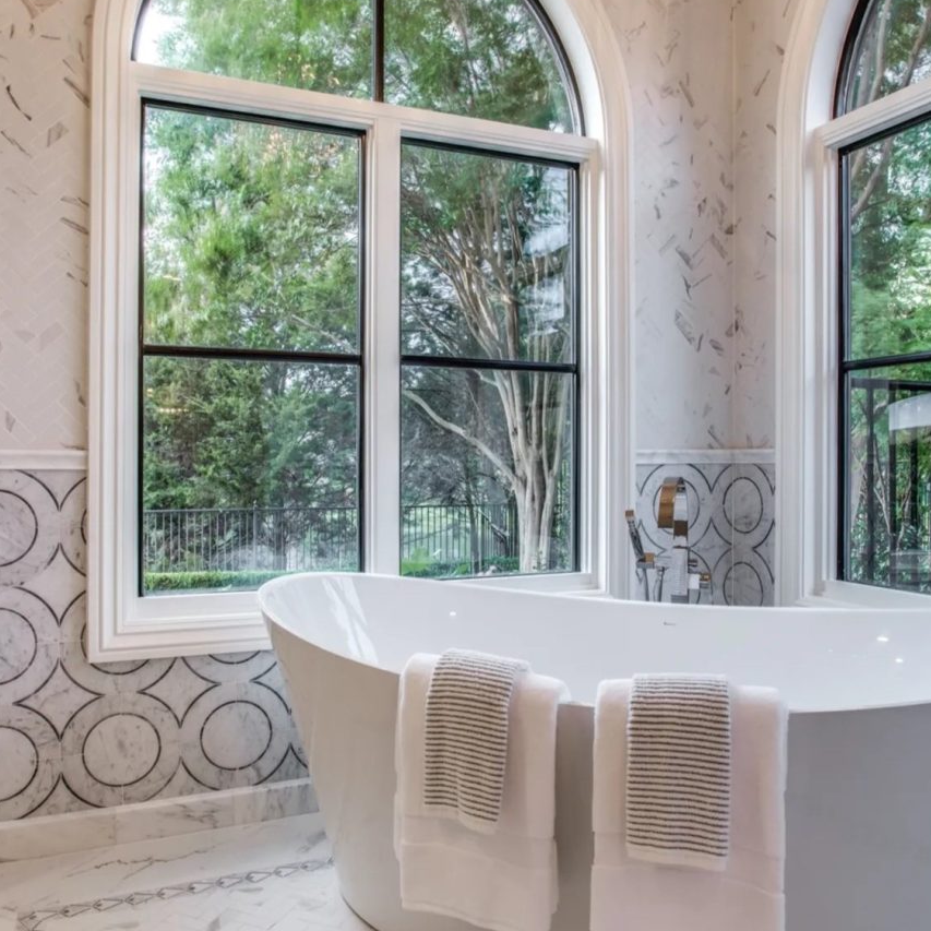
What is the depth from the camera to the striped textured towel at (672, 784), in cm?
121.9
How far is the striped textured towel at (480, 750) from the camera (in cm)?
136.6
